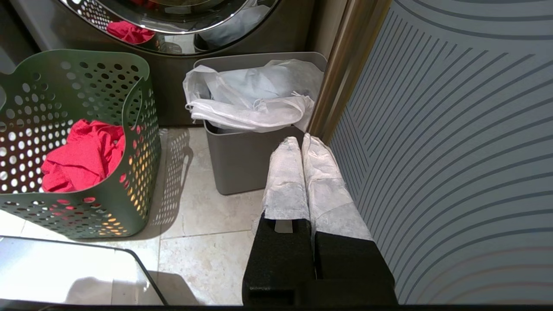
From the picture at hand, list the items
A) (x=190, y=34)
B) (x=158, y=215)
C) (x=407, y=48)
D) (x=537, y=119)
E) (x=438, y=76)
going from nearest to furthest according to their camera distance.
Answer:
(x=537, y=119) → (x=438, y=76) → (x=407, y=48) → (x=190, y=34) → (x=158, y=215)

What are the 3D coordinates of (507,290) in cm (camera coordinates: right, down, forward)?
(17.8, 10.5, 21.1)

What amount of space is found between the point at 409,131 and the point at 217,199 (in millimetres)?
610

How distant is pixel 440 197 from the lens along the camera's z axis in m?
0.27

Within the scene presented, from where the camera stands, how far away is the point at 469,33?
23.6 centimetres

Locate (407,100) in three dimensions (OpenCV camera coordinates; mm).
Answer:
(148, -62, 315)

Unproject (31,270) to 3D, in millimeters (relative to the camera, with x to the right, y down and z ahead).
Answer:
(-563, 265, 636)

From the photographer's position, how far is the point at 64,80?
68.5 centimetres

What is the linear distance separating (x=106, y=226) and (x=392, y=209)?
601mm

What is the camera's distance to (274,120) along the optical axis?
0.55m

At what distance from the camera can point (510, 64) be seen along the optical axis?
8.02 inches

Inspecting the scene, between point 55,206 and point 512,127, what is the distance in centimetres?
64.2

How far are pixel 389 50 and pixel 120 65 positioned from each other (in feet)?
2.08

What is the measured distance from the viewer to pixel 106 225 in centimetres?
61.5

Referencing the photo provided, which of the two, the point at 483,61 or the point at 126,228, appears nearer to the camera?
the point at 483,61

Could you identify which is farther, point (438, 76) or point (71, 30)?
point (71, 30)

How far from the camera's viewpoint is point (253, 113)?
0.57m

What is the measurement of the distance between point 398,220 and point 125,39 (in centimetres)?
70.5

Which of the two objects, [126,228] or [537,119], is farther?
[126,228]

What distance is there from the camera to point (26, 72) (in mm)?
612

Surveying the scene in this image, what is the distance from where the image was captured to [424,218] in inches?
11.67

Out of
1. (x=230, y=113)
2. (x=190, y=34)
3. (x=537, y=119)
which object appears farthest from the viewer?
(x=190, y=34)

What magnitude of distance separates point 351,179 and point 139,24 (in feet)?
1.88
